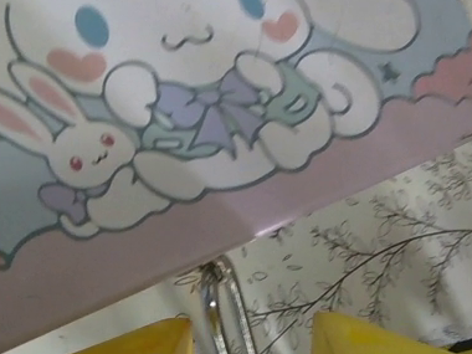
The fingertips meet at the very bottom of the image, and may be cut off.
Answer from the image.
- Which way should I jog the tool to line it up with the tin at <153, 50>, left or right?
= left
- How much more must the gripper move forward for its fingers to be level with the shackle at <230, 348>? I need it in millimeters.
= 44
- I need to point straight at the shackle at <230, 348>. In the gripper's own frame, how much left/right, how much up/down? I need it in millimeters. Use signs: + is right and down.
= (-6, 49)
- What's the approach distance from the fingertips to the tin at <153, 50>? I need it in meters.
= 0.020
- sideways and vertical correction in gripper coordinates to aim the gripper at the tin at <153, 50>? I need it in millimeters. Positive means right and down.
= (-19, -51)
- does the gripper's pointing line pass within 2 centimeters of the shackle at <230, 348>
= no
